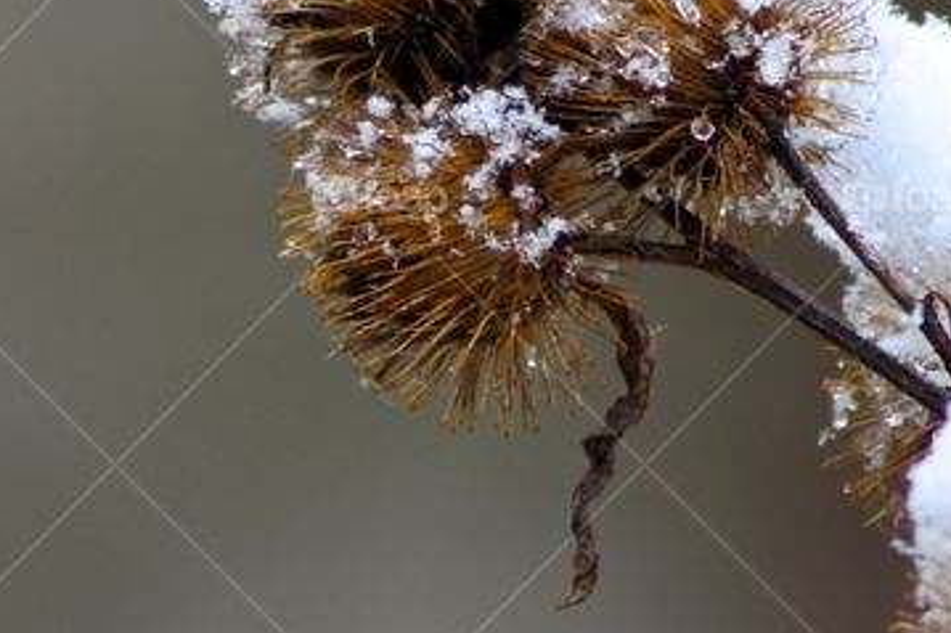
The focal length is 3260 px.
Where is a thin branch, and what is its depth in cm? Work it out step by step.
Location: (774, 297)
Edge pixels: (589, 237), (947, 395)
Size in the image = √((947 − 589)² + (395 − 237)²) = 391 px
Physical size ≈ 2.8 cm
Distance = focal length × physical size ÷ size in the image = 3260 × 2.8 ÷ 391 = 23.3 cm
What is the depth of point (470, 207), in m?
0.239
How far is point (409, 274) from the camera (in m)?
0.246
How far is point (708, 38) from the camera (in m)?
0.237
